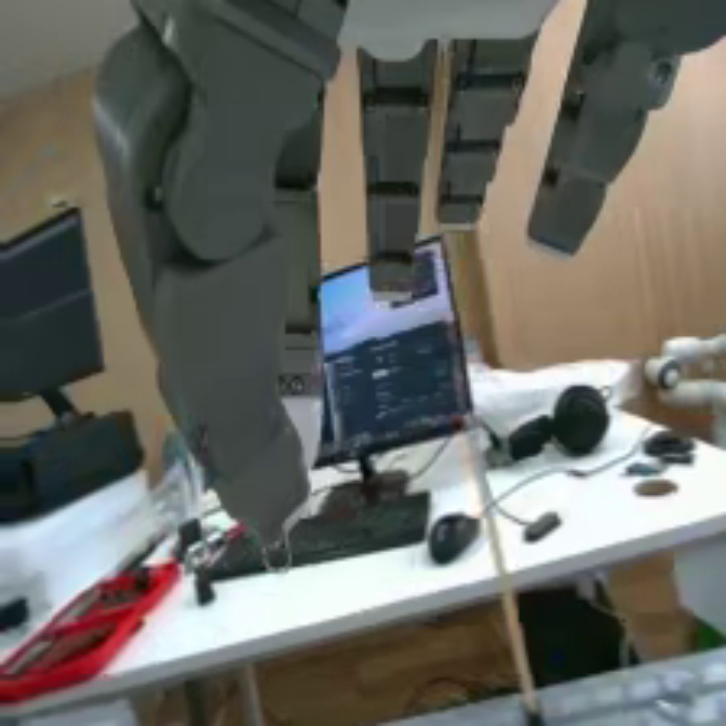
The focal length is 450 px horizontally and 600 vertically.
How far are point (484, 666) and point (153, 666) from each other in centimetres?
133.2

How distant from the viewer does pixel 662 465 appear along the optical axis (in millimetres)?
750

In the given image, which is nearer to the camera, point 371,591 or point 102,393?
point 371,591

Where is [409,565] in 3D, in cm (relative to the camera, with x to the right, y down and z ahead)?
(6.6, 24.1, 69.6)

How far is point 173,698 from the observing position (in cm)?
171.6

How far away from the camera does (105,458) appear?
1186 millimetres

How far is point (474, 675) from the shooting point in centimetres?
160.1

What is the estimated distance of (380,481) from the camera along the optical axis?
1.028m

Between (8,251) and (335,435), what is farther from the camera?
(8,251)

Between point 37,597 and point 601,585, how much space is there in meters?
1.213

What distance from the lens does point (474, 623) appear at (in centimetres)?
183.5

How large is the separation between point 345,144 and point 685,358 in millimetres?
1989

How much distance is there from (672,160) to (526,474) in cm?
229.4

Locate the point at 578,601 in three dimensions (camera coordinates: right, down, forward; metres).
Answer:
(0.471, 0.404, 0.986)

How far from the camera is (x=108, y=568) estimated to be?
42.61 inches

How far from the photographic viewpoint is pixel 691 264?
8.002 feet

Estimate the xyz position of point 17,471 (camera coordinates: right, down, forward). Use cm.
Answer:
(-80.2, 19.0, 100.8)

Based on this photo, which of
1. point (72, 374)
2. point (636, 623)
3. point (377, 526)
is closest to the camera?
point (377, 526)

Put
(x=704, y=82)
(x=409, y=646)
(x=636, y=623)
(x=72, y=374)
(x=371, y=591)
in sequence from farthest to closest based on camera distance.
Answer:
(x=704, y=82)
(x=409, y=646)
(x=636, y=623)
(x=72, y=374)
(x=371, y=591)

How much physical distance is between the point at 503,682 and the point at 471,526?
1.104m

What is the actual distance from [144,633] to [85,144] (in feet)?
8.541

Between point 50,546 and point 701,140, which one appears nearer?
point 50,546

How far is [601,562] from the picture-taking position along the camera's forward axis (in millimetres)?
593
